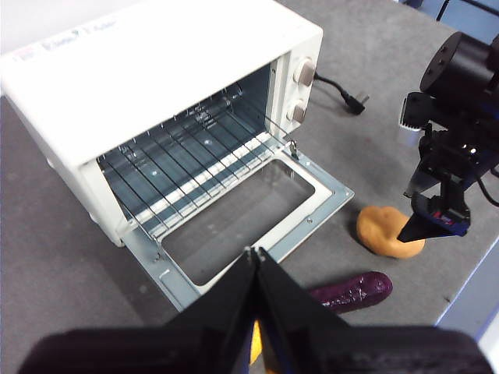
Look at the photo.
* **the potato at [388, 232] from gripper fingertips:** 15.5 inches
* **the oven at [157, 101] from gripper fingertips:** 11.8 inches
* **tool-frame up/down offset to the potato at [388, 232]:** 5.9 inches down
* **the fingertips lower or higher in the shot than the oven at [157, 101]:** lower
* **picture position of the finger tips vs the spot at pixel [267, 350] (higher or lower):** higher
